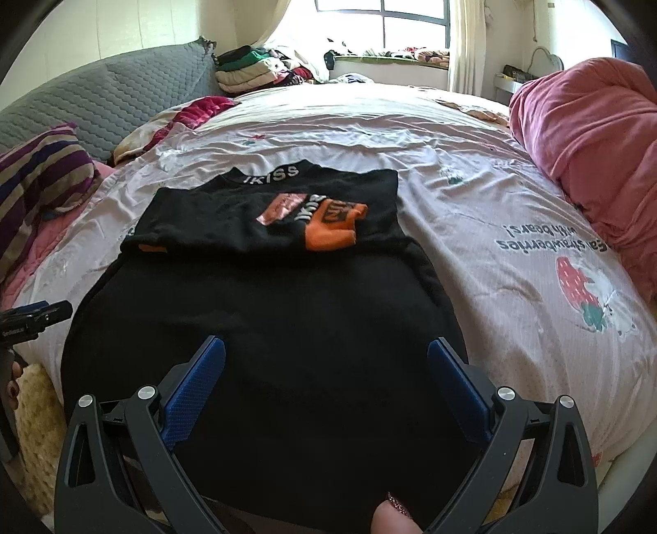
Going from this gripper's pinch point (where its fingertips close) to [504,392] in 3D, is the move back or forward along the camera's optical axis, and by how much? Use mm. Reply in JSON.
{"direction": "back", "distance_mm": 67}

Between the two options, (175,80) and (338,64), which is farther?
(338,64)

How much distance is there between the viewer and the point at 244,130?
0.632 m

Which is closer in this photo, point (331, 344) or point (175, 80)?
point (331, 344)

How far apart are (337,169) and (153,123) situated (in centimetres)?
98.3

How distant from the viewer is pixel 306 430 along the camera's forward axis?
0.451 ft

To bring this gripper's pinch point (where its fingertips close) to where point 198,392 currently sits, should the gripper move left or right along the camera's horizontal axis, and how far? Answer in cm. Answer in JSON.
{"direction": "left", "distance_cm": 5.2}

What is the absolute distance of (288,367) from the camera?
0.166 m

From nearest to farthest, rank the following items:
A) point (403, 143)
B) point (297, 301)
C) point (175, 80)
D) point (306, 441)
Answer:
point (306, 441)
point (297, 301)
point (403, 143)
point (175, 80)

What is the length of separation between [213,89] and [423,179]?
187.3cm

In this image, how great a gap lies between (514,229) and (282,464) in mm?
355

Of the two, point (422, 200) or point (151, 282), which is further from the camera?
point (422, 200)

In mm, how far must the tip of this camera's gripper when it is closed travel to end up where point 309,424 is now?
65

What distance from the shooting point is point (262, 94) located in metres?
1.277

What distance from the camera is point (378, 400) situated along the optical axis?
5.77 inches

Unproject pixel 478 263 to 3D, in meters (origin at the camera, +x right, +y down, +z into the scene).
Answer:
(0.150, -0.006, 0.218)

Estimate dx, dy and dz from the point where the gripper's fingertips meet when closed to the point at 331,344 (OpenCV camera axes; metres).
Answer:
(0.003, 0.018, 0.048)

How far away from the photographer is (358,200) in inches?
12.04

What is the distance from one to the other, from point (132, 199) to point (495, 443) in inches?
25.79

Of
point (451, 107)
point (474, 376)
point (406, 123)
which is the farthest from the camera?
point (451, 107)

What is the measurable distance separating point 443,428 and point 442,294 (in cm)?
10.7

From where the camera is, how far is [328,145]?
1.584 feet

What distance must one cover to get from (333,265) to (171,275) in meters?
0.176

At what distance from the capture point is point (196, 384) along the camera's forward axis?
3.22 inches

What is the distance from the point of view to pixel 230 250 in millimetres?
243

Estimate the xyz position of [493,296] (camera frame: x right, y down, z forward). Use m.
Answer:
(0.145, 0.023, 0.184)

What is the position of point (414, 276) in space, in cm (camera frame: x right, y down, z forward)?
(7.9, 0.6, 21.7)
